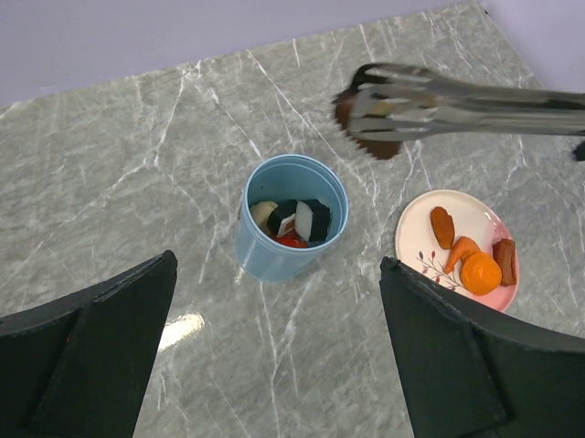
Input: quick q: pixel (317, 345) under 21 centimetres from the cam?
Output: no
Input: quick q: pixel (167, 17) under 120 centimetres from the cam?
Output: yes
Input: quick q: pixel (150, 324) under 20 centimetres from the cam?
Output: yes
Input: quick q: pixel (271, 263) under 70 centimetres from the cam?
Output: yes
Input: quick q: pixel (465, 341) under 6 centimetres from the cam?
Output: no
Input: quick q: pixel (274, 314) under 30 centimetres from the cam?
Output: no
